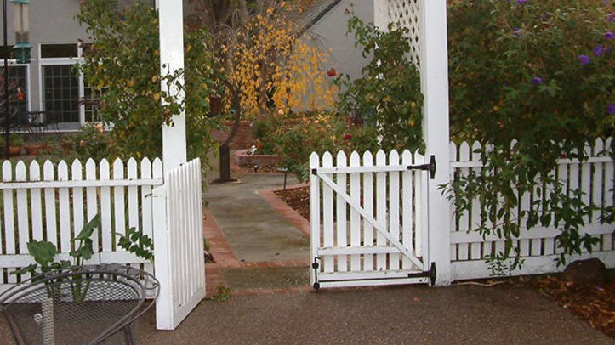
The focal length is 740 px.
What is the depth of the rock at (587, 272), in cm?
568.0
